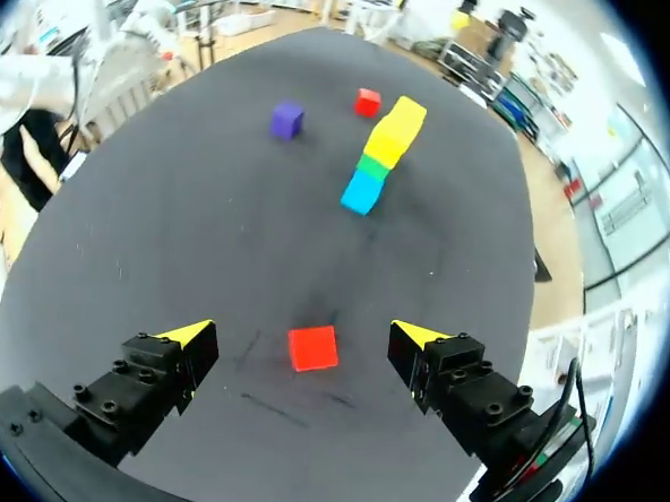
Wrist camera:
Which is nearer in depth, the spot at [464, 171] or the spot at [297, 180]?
The spot at [297, 180].

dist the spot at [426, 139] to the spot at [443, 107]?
Roughly 6.8 inches.

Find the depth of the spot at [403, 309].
Roughly 8.6 inches.

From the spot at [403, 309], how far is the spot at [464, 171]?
Roughly 10.2 inches.

